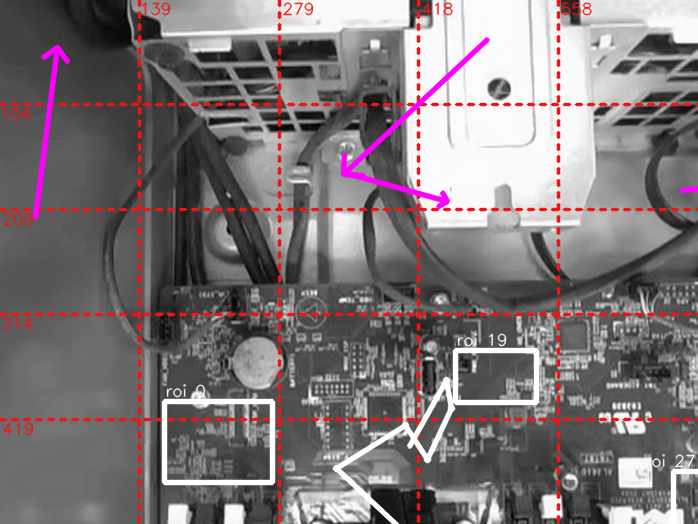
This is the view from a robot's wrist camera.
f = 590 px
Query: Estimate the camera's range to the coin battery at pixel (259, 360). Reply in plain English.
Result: That's 223 mm.
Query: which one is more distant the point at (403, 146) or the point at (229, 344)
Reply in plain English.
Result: The point at (229, 344) is further.
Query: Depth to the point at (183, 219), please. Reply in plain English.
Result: It's 249 mm away.
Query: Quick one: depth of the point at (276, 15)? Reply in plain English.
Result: 158 mm from the camera.
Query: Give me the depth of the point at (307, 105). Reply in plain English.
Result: It's about 213 mm away.
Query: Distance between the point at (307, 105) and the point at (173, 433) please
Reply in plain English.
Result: Close to 135 mm.
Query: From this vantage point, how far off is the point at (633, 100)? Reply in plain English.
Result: Its depth is about 208 mm.
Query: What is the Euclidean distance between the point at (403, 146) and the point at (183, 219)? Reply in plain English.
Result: I'd say 126 mm.
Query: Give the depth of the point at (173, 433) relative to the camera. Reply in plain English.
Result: I'd estimate 228 mm.
